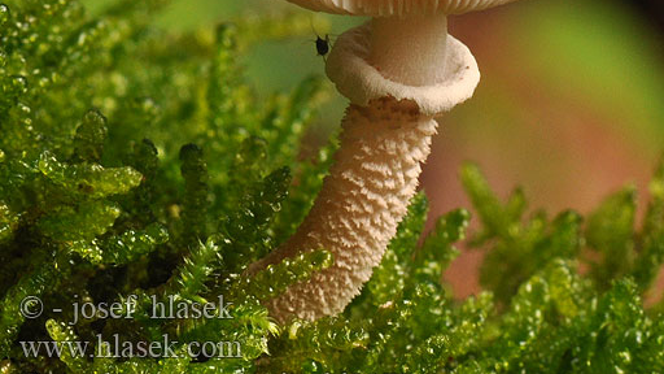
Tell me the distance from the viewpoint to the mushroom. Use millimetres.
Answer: 136 mm.
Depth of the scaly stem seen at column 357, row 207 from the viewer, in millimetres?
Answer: 141 mm.
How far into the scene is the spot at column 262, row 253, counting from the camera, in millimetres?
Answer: 146 mm.
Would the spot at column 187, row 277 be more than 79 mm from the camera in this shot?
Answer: Yes.
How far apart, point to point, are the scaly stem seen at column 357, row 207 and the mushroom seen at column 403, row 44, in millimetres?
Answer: 17 mm.
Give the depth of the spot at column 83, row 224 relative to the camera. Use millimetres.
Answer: 139 mm.
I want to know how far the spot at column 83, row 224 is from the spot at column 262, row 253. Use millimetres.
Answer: 18 mm.
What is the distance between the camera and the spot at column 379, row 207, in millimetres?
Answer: 142 mm.
